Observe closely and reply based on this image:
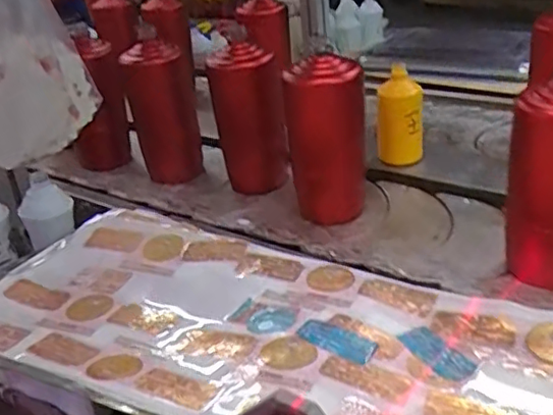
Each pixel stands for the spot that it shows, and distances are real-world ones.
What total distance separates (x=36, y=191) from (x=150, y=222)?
120 mm

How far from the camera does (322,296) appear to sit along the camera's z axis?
1.673 feet

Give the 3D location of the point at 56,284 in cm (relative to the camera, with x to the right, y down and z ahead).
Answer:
(-20.5, 7.2, 58.4)

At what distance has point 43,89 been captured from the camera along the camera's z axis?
0.555 m

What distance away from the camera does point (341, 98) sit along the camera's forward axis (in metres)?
0.637

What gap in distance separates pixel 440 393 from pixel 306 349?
3.81 inches

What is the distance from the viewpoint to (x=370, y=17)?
54.47 inches

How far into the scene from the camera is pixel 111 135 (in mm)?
918

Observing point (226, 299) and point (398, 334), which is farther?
point (226, 299)

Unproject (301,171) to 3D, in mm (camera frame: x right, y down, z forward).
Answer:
(27, -38, 673)

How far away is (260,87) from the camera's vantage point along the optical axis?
69.4cm

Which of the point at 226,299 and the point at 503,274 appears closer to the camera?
the point at 226,299

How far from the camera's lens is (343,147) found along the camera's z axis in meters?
0.666

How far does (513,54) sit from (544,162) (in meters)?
0.552

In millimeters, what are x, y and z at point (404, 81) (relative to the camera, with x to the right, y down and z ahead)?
(149, -147, 728)

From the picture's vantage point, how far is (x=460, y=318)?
0.479 meters

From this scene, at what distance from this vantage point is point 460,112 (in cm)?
95.5

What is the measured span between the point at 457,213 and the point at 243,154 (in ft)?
0.860

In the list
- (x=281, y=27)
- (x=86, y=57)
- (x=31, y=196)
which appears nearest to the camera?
(x=31, y=196)

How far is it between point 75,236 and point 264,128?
240 mm

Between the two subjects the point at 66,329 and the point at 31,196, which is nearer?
the point at 66,329

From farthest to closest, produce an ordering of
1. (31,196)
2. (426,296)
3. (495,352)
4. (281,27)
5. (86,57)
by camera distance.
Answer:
(281,27)
(86,57)
(31,196)
(426,296)
(495,352)

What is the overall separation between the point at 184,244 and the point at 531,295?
316mm
